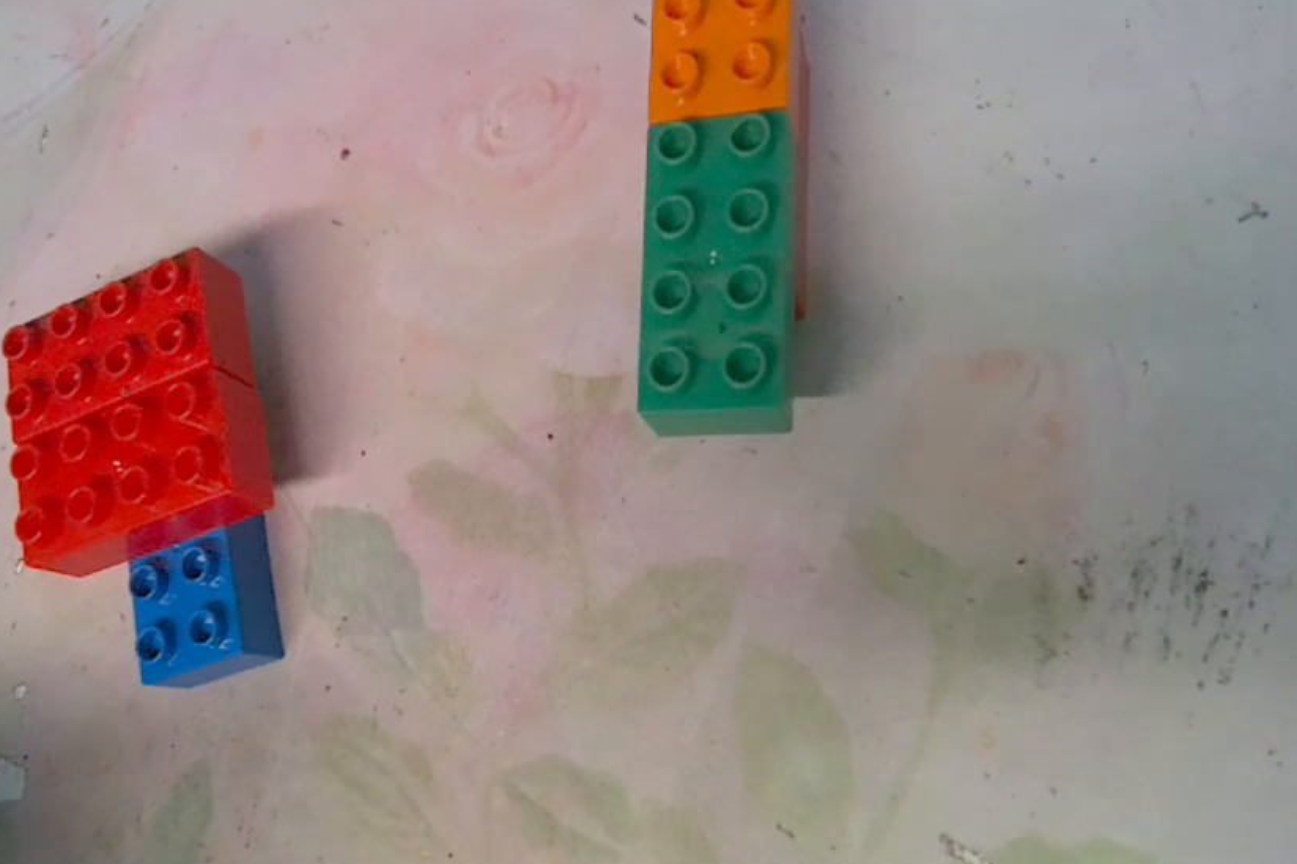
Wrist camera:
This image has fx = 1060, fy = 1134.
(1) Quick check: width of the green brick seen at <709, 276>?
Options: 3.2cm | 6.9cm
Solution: 3.2cm
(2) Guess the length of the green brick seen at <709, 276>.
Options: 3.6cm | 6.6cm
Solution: 6.6cm
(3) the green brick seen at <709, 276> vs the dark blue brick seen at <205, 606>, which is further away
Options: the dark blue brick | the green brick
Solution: the dark blue brick
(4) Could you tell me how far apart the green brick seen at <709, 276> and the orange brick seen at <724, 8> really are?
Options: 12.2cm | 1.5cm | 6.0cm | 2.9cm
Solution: 6.0cm
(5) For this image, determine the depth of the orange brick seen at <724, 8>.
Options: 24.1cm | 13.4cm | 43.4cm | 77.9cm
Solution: 24.1cm
